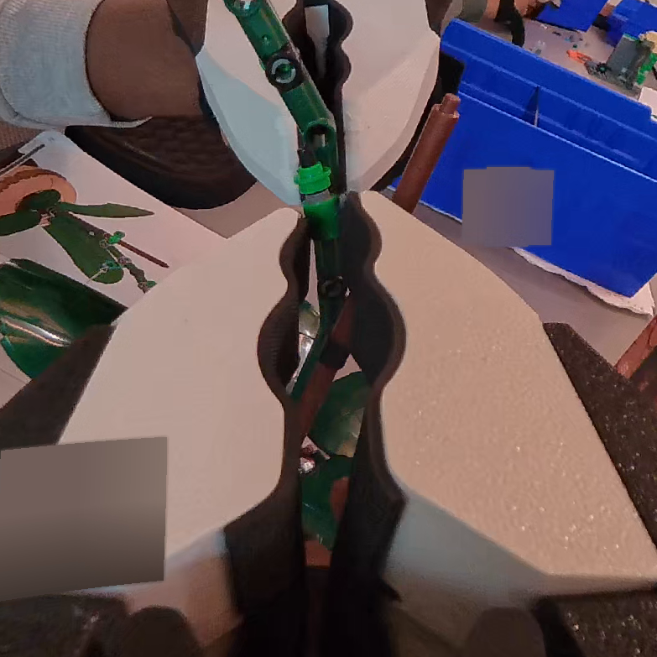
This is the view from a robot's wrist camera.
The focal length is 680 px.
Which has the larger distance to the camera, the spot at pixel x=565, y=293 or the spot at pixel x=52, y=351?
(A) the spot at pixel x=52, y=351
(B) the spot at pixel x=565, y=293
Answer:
(B)
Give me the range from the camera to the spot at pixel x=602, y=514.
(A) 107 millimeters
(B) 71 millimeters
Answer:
(B)
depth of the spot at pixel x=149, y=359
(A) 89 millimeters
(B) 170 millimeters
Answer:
(A)
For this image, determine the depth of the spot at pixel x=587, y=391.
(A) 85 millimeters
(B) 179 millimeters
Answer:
(A)
